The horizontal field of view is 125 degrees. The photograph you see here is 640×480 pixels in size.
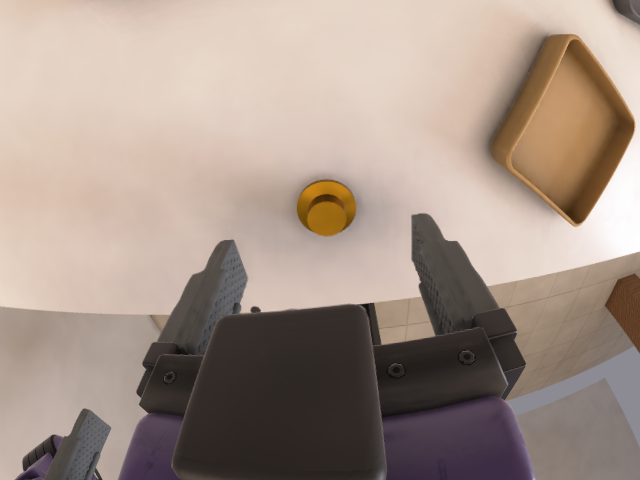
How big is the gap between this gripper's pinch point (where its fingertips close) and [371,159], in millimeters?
58

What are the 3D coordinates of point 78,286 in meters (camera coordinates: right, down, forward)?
(-0.244, 0.047, 0.225)

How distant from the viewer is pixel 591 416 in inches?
81.77

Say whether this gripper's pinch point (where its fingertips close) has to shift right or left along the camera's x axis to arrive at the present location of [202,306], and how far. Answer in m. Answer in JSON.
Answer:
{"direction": "left", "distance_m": 0.050}

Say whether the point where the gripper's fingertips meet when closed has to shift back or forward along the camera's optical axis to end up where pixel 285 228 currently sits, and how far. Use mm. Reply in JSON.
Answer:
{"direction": "forward", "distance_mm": 31}

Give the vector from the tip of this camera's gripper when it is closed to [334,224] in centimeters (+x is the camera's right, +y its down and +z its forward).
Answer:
(0.6, -1.4, 0.9)

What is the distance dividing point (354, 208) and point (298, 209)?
0.111 ft

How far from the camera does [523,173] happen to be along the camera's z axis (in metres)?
0.16

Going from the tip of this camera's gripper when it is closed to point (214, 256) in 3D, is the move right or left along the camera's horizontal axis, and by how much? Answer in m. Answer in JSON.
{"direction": "left", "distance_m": 0.055}

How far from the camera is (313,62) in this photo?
135mm

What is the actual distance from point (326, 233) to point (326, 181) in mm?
30

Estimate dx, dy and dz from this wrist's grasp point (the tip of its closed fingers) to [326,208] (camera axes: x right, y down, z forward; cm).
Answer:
(0.1, -2.2, 0.4)

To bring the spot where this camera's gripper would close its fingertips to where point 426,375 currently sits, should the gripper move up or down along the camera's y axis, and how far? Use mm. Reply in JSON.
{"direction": "down", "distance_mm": 27}

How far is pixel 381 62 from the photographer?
0.13m

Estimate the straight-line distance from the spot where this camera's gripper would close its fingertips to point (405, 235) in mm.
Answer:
64

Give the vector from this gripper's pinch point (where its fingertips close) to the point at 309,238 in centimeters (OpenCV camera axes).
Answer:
(-0.9, -0.6, 3.4)

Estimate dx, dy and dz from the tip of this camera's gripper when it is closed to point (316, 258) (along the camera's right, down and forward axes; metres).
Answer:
(-0.005, 0.008, 0.043)

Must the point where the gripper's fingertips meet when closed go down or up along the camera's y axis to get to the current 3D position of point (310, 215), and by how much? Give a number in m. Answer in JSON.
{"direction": "up", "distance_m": 0.018}

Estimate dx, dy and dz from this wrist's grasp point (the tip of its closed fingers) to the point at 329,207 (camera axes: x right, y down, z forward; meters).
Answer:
(0.003, -0.023, 0.004)

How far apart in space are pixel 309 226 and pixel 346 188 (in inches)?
1.22
